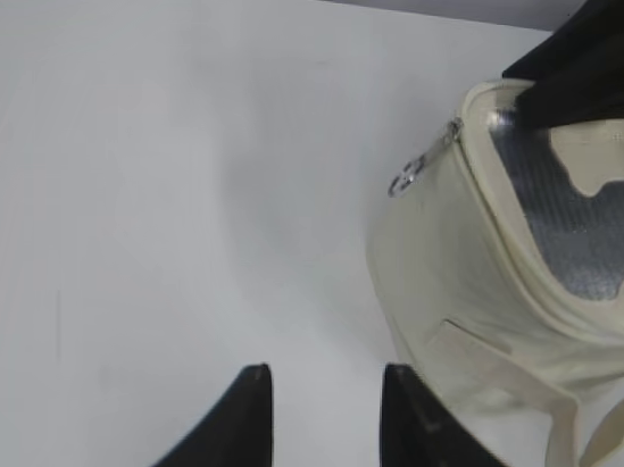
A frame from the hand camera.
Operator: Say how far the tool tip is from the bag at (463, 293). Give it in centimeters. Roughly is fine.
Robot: around 17 centimeters
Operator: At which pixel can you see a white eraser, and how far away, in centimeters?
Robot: not in frame
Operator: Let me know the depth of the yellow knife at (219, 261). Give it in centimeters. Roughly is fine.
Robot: no yellow knife in view
